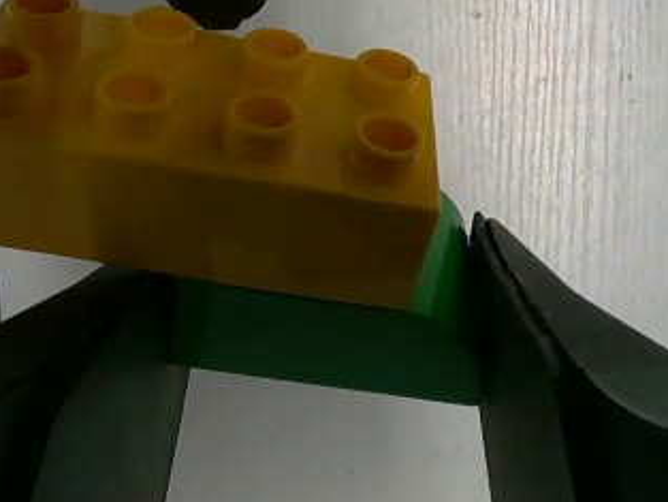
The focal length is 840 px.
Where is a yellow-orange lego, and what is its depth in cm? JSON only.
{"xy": [146, 142], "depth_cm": 10.1}
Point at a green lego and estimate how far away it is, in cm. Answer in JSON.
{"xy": [417, 351], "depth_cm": 12.2}
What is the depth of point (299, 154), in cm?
10.5
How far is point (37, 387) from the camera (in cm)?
7.9
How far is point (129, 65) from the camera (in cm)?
11.1
